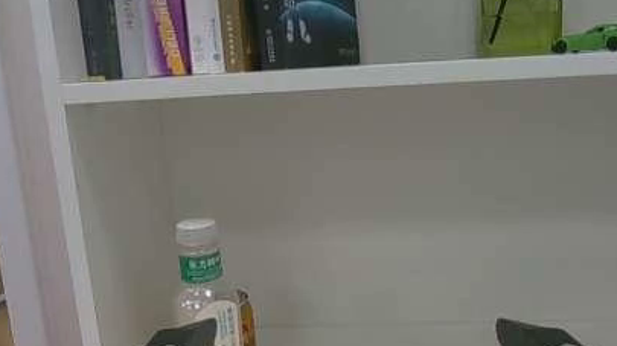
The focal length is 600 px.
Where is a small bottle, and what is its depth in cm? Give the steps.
Pixel: (526, 28)
Opposite edges: (480, 3), (561, 3)
Apparent size = 561 − 480 = 81 px
Actual size ≈ 8.4 cm
Depth = focal length × actual size / apparent size = 600 × 8.4 / 81 = 62.2 cm
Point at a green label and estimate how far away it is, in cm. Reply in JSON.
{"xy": [191, 264], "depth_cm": 50.5}
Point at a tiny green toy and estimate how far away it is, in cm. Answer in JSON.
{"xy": [587, 40], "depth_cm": 51.9}
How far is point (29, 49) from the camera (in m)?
0.650
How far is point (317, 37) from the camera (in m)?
0.590
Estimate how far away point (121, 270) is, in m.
0.598
